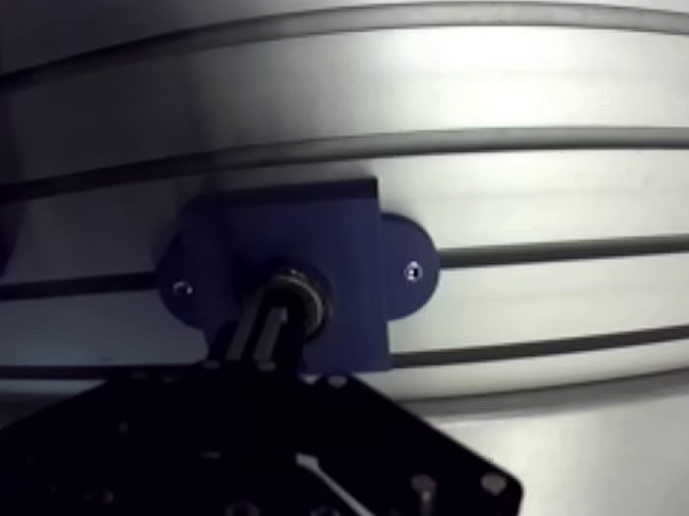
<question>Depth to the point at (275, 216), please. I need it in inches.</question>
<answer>The depth is 7.7 inches.</answer>
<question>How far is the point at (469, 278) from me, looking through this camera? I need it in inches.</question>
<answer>That's 9.1 inches.</answer>
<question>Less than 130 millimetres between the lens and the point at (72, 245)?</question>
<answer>No</answer>
